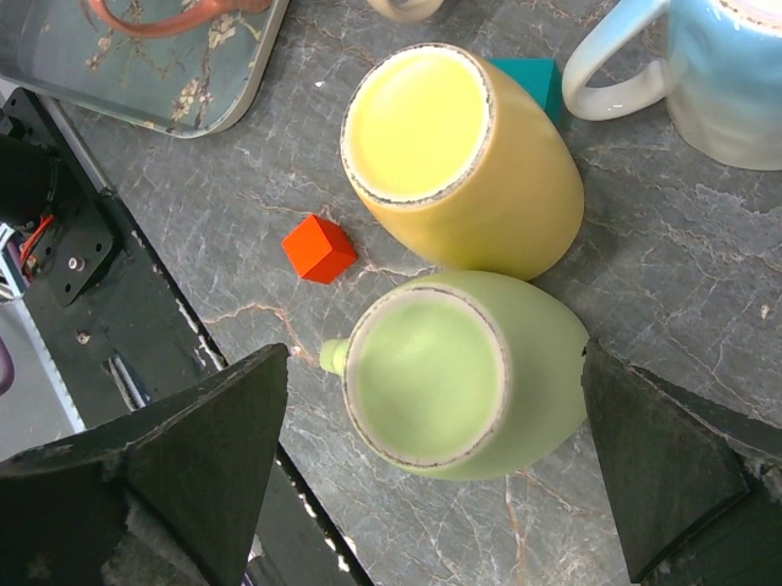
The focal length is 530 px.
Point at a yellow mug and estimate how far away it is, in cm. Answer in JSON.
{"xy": [462, 171], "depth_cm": 16.3}
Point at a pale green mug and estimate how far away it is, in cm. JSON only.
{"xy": [458, 360], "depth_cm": 15.7}
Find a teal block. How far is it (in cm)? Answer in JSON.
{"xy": [534, 72], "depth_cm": 24.0}
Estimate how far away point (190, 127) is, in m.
0.356
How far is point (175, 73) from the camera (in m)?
0.366
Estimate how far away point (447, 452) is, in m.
0.154
